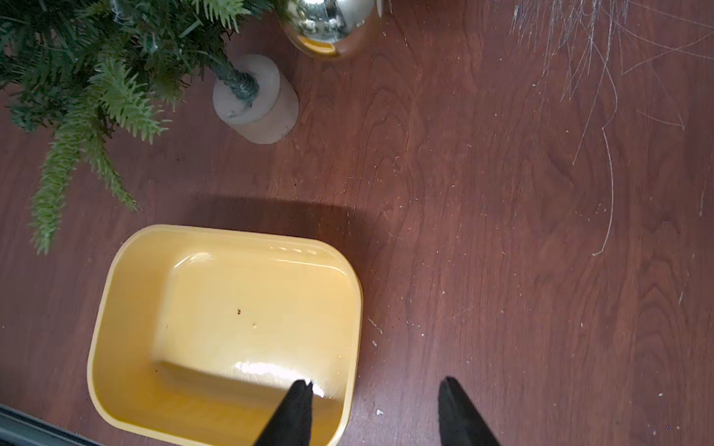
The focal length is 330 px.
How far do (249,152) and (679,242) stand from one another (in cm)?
42.8

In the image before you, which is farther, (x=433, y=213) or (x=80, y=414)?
(x=80, y=414)

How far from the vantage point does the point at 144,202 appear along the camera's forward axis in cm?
40.8

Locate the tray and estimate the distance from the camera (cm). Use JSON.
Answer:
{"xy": [227, 310], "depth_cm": 36.0}

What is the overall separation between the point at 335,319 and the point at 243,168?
0.619ft

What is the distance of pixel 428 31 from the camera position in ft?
1.169

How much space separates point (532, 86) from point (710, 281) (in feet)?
0.719

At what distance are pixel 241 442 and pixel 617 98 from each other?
1.456ft

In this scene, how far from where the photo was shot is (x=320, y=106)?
37.4 cm

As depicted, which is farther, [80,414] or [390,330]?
[80,414]

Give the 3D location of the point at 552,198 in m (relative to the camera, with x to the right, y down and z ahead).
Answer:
(0.185, -0.022, 0.301)

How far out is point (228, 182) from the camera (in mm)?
386

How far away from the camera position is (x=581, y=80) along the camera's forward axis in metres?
0.310

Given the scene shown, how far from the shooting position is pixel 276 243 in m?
0.301

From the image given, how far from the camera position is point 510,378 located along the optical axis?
0.948ft

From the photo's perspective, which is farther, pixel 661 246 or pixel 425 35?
pixel 425 35

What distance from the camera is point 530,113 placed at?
0.317 metres

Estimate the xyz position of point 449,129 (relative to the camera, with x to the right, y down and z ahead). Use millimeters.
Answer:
(95, -90, 335)
